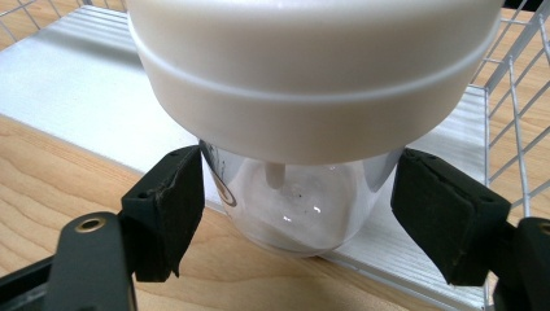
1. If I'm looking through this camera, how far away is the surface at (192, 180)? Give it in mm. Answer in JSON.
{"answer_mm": 89}
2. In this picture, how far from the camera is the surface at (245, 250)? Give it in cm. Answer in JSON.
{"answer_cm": 14.9}
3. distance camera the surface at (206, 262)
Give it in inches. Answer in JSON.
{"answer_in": 5.7}
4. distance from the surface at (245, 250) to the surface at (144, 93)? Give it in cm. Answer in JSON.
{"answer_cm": 13.8}
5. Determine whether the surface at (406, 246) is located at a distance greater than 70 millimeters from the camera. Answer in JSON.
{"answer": true}
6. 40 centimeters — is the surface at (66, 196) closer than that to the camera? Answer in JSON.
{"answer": true}
